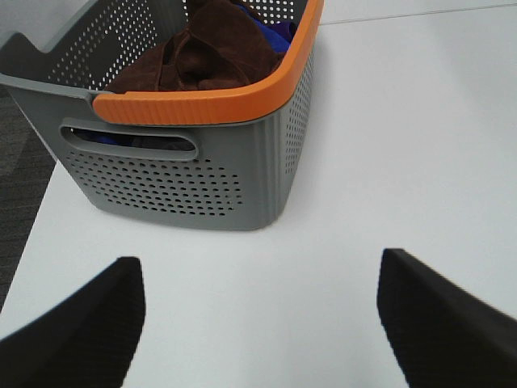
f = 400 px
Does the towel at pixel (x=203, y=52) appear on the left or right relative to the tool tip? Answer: Left
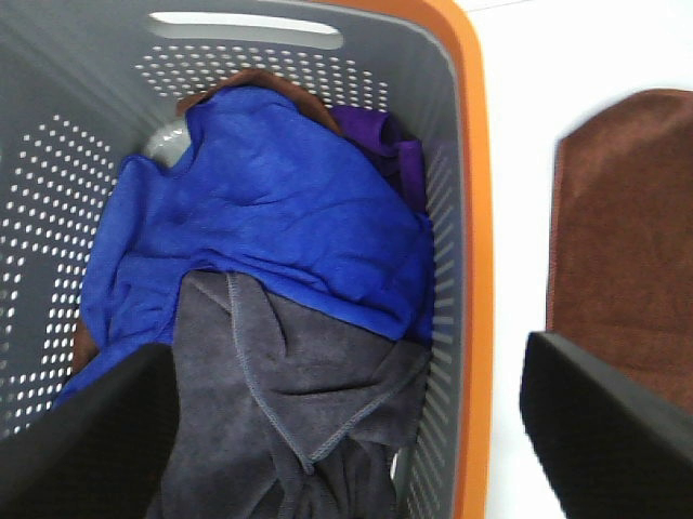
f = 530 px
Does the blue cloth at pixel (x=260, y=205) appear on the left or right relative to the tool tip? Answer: Left
